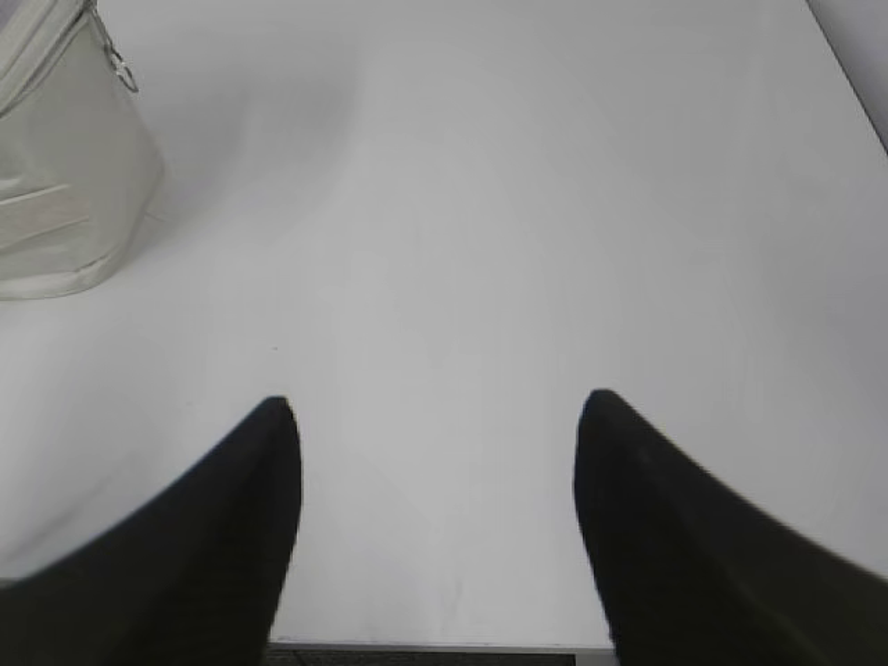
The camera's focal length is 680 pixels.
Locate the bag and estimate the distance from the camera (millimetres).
(x=63, y=179), 357 millimeters
